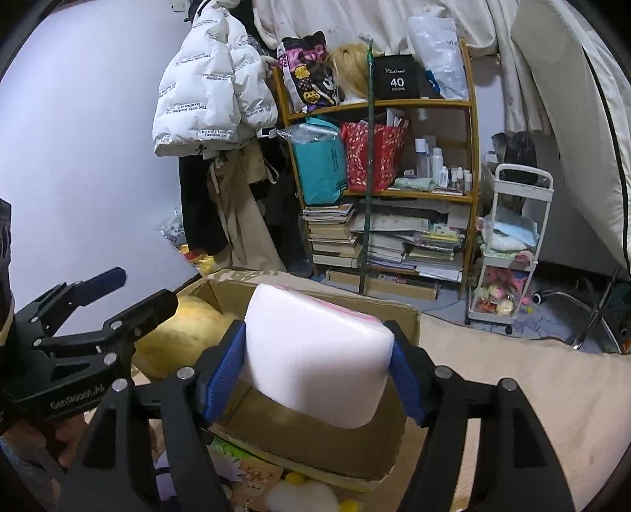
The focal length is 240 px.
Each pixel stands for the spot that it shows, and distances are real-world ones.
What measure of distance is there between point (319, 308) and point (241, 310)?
211 mm

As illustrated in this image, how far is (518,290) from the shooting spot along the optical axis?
767mm

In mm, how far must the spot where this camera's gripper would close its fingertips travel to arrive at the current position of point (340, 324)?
33

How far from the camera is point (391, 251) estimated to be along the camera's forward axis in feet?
3.073

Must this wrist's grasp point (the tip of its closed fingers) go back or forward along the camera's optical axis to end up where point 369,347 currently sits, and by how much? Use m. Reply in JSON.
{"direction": "back", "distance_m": 0.035}

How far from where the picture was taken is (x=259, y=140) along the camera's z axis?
3.078 ft

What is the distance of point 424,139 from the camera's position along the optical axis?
2.367 feet

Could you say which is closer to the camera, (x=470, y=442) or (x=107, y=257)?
(x=470, y=442)

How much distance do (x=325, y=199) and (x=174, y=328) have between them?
32.14 inches

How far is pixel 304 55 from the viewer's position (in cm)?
62.8

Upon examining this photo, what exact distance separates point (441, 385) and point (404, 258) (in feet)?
3.054

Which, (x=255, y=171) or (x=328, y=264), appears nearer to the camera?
(x=255, y=171)

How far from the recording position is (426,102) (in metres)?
0.583

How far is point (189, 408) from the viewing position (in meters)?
0.055

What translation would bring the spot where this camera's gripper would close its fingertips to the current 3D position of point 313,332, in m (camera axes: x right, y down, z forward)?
(-0.002, -0.006, -0.030)

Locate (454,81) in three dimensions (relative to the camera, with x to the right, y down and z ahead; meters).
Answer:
(0.433, -0.559, 0.505)

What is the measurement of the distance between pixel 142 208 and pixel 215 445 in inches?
44.61

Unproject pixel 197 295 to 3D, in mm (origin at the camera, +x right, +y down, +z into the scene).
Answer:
(-139, 40, 263)

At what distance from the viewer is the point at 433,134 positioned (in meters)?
0.826

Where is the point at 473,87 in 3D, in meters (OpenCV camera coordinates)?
(0.475, -0.520, 0.466)

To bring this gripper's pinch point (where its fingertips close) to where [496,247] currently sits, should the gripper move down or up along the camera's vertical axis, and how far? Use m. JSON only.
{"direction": "up", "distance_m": 0.077}

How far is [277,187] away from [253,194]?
11.6 centimetres

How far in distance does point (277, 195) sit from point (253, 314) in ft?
3.391

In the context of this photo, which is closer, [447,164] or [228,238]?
[447,164]

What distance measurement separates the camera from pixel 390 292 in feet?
3.286

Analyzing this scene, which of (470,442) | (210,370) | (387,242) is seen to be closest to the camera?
(210,370)

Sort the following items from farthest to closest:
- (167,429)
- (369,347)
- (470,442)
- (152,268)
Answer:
(152,268)
(470,442)
(369,347)
(167,429)
